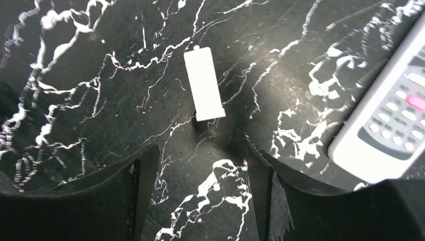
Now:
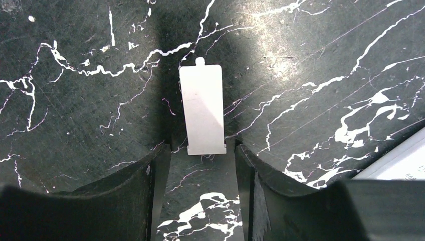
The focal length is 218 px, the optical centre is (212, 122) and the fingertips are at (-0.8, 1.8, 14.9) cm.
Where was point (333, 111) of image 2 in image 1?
[300, 68]
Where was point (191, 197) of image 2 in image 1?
[205, 166]
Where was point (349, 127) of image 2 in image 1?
[319, 80]
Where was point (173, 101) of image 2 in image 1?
[182, 79]
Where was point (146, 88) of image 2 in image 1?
[165, 72]
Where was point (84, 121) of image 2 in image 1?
[127, 104]
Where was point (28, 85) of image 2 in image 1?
[96, 82]
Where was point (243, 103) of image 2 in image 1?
[230, 73]
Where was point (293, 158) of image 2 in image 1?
[282, 116]
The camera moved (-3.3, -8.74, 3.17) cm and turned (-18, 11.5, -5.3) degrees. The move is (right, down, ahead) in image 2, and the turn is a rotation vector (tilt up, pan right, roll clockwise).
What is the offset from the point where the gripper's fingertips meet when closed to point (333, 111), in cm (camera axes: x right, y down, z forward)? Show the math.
In image 1: (300, 68)
Lens distortion: small
Without the rotation = (300, 68) rotated by (18, -11.5, 5.3) degrees = (268, 0)
Parallax in y = 0 - 111 = -111 px
Pixels from centre = 0 - 122 = -122 px
Depth = (focal length * move down - pixels from centre * move ahead) / parallax = (218 * (-8.74) - (-122) * 3.17) / (-111) = (-1905.32 - (-386.74)) / (-111) = -1518.58 / (-111) = 13.7 cm
Right of the camera = (x - centre x) * depth / focal length = (333 - 212) * 13.7 / 218 = 7.6 cm
Down from the camera = (y - centre y) * depth / focal length = (111 - 122) * 13.7 / 218 = -0.7 cm
Offset = (right, down, depth) - fingertips = (7.6, -0.7, 13.7) - (-0.8, 1.8, 14.9) = (8.4, -2.5, -1.2) cm
Between the fingers? no
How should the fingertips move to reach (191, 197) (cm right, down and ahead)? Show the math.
In image 1: (205, 166)
Lens distortion: small
Without the rotation = (205, 166) rotated by (18, -11.5, 5.3) degrees = (159, 94)
Parallax in y = 94 - 197 = -103 px
Pixels from centre = 94 - 122 = -28 px
Depth = (focal length * move down - pixels from centre * move ahead) / parallax = (218 * (-8.74) - (-28) * 3.17) / (-103) = (-1905.32 - (-88.76)) / (-103) = -1816.56 / (-103) = 17.6 cm
Right of the camera = (x - centre x) * depth / focal length = (191 - 212) * 17.6 / 218 = -1.7 cm
Down from the camera = (y - centre y) * depth / focal length = (197 - 122) * 17.6 / 218 = 6.1 cm
Offset = (right, down, depth) - fingertips = (-1.7, 6.1, 17.6) - (-0.8, 1.8, 14.9) = (-0.9, 4.3, 2.7) cm
Between the fingers? no
